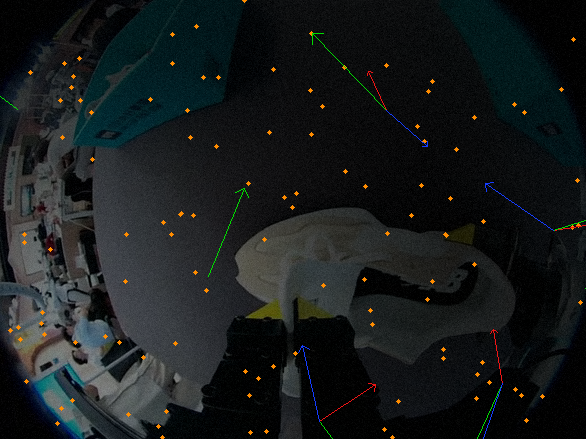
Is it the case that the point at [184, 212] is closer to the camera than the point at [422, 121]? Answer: No.
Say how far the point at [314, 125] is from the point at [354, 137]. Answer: 4.7 centimetres.
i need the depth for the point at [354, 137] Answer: 19.1 centimetres.
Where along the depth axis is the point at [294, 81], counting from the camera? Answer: 19.5 centimetres.
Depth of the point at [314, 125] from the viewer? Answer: 20.0 centimetres.
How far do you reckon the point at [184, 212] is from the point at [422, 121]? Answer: 34.6 centimetres.
